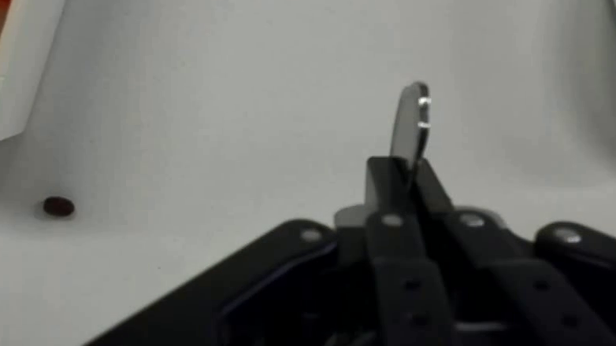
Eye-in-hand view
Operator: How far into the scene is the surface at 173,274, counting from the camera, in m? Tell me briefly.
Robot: Relative to the camera, the surface at 173,274 sits at a depth of 0.256 m.
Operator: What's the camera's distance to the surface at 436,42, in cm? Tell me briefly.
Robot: The z-distance from the camera to the surface at 436,42 is 27.5 cm.
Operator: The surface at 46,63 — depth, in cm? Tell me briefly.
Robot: In this image, the depth of the surface at 46,63 is roughly 23.0 cm.
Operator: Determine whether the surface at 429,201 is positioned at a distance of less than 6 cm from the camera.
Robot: No
